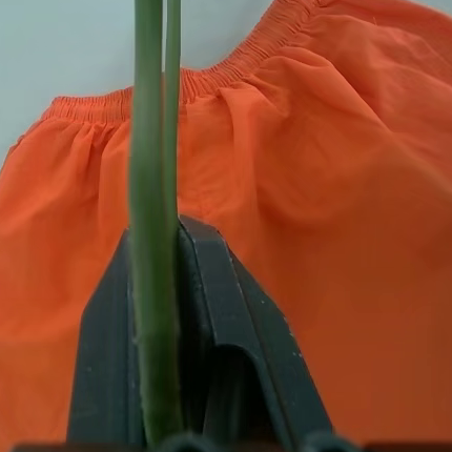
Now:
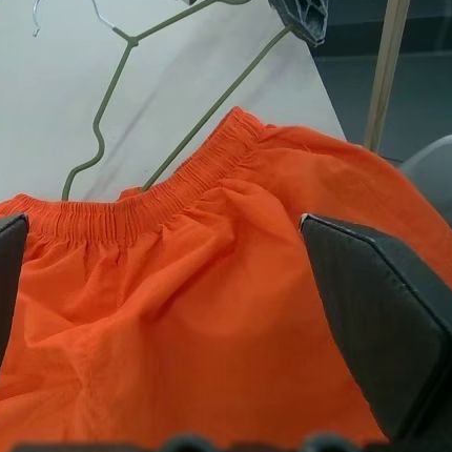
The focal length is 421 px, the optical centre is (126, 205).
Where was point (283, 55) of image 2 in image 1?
out of view
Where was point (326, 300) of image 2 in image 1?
on the gripper
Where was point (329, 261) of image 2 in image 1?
on the gripper
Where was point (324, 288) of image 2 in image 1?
on the gripper
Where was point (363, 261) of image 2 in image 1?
on the gripper
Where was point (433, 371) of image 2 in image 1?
on the gripper
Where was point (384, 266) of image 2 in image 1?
on the gripper
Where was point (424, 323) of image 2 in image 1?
on the gripper
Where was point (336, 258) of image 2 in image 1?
on the gripper
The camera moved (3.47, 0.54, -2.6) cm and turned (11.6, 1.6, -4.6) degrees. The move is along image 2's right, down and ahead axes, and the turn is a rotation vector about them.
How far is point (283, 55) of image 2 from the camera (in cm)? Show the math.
Same point in image 1: out of view, so can't triangulate
Depth by eye ≈ 35.8 cm
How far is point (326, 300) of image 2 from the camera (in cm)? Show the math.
Same point in image 1: it moves with the camera, so can't triangulate
Depth by eye ≈ 9.5 cm
